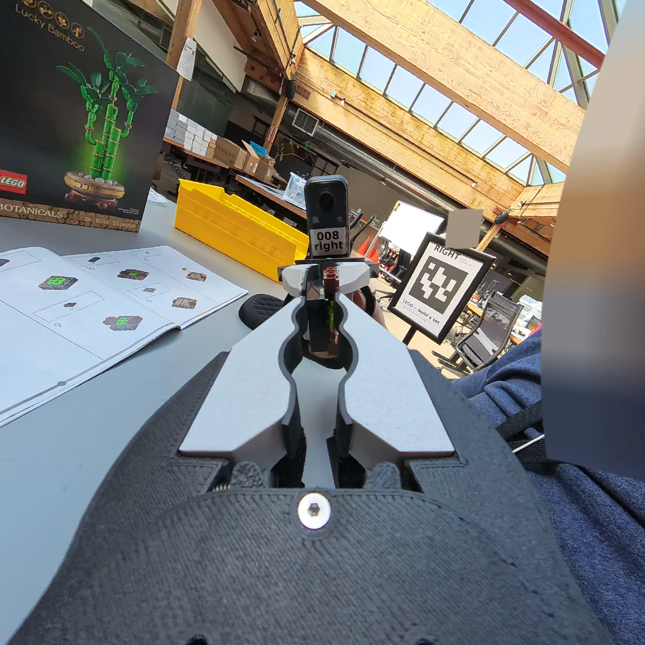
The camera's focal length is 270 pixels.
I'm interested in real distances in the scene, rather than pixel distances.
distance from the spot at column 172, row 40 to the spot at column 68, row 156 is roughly 5.041 metres
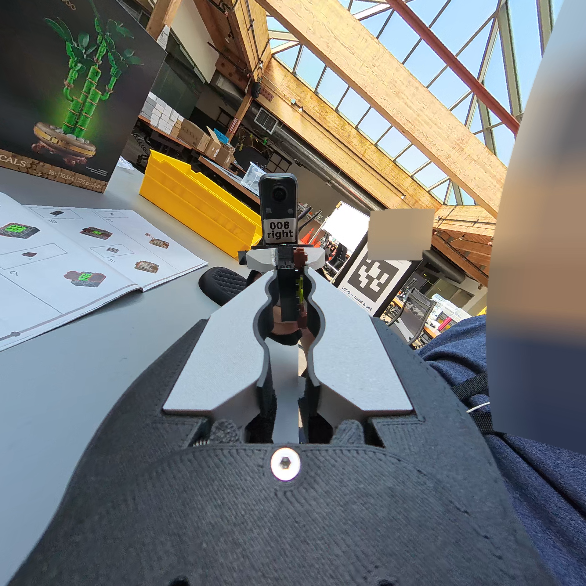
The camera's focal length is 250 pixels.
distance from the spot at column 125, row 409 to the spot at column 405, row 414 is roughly 0.073 metres
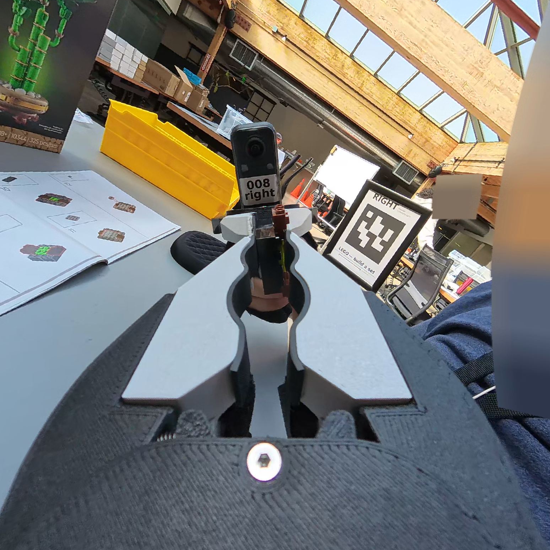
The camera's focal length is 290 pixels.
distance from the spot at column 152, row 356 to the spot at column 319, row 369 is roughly 0.043 metres
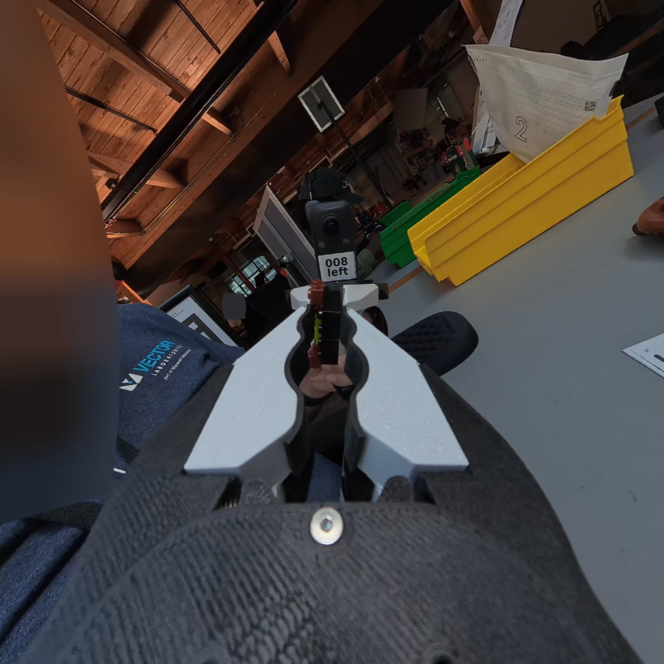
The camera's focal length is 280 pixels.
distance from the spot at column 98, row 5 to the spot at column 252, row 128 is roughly 2.487 metres
